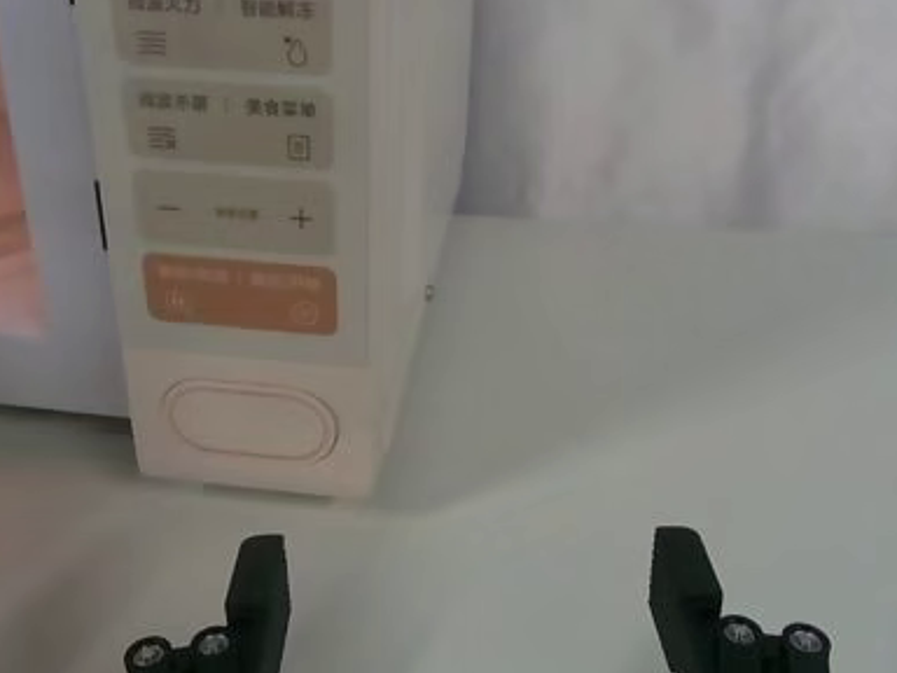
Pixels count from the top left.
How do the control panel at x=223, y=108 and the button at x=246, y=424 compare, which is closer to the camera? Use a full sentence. Between the control panel at x=223, y=108 and the button at x=246, y=424, the one that comes first in depth is the control panel.
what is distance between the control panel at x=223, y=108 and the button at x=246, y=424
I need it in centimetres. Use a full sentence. distance from the control panel at x=223, y=108 to the button at x=246, y=424 is roughly 10.4 centimetres
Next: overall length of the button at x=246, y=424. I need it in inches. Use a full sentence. In real life, the button at x=246, y=424 is about 2.2 inches long.
